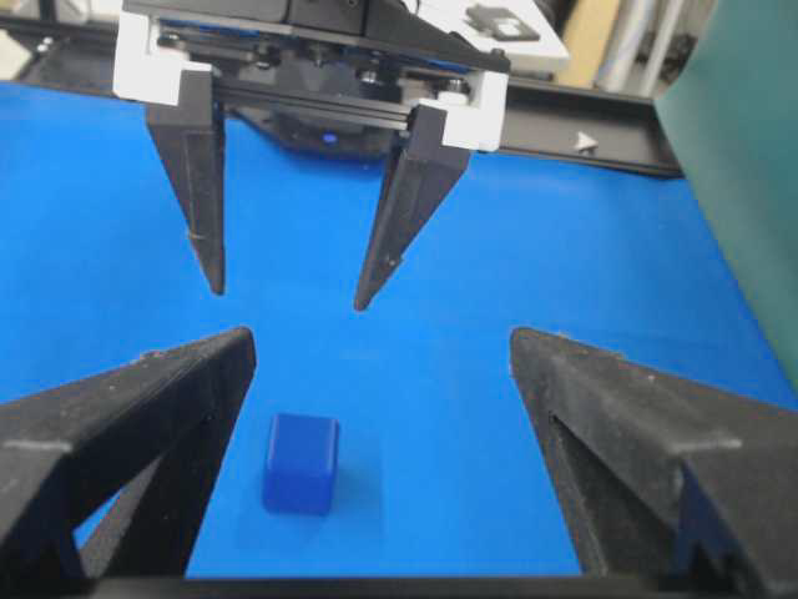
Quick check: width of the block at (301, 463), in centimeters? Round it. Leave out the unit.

4

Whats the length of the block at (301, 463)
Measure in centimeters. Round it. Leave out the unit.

5

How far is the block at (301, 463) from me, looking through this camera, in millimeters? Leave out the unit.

426

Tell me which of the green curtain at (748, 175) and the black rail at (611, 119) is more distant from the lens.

black rail

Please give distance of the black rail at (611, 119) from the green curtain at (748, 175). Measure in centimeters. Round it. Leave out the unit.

22

